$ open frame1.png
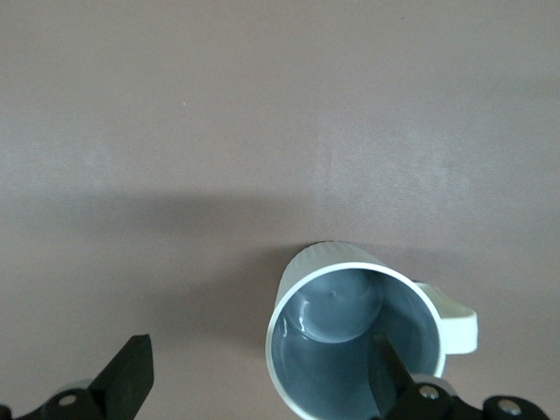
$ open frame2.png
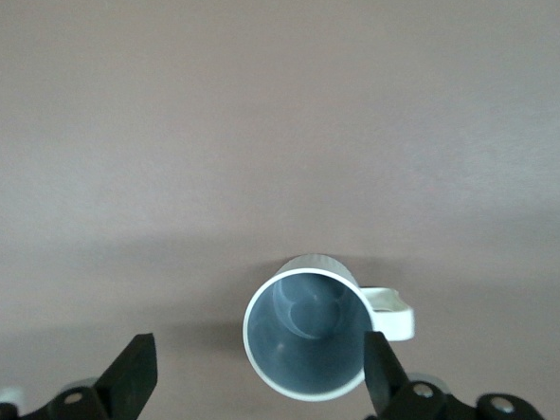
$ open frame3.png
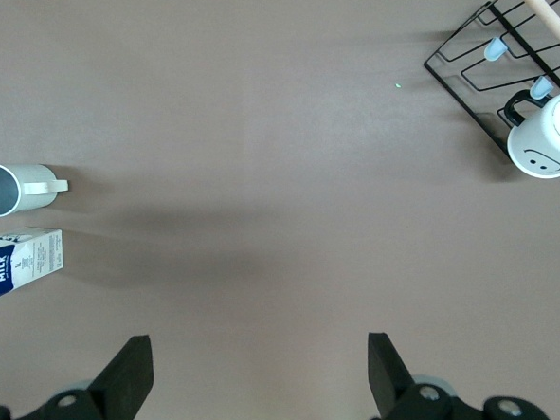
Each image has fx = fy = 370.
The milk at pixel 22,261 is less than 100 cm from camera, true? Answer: yes
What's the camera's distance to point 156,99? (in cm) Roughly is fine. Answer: about 61 cm
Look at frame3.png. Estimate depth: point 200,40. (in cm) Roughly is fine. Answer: about 59 cm
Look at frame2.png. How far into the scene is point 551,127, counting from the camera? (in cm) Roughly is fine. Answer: about 29 cm
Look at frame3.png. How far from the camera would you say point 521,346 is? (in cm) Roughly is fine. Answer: about 64 cm
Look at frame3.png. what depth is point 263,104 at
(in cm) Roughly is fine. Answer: about 60 cm
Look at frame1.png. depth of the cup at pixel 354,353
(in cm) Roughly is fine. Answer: about 24 cm
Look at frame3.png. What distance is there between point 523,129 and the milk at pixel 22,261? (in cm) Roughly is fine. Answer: about 73 cm
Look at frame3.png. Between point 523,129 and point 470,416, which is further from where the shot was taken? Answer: point 523,129
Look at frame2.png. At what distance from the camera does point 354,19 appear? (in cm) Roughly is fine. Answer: about 30 cm
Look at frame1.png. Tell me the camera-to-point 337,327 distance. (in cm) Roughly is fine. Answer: about 25 cm
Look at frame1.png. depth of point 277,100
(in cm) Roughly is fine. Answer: about 25 cm
